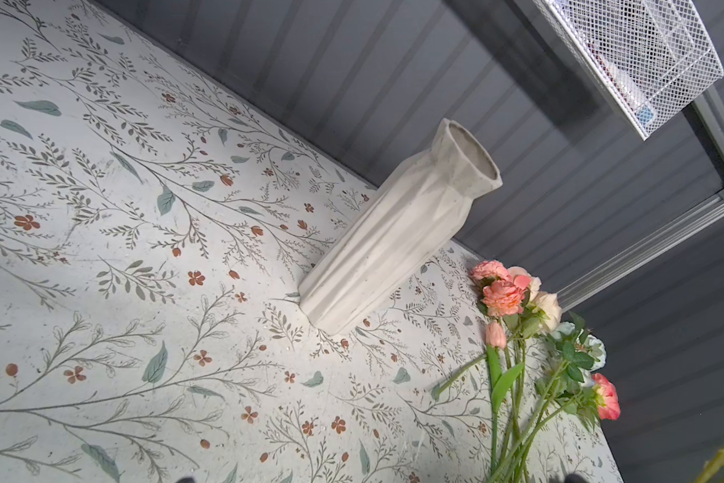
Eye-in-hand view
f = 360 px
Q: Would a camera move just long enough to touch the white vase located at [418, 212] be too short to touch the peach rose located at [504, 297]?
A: yes
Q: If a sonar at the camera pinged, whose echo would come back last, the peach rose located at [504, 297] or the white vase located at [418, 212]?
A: the peach rose
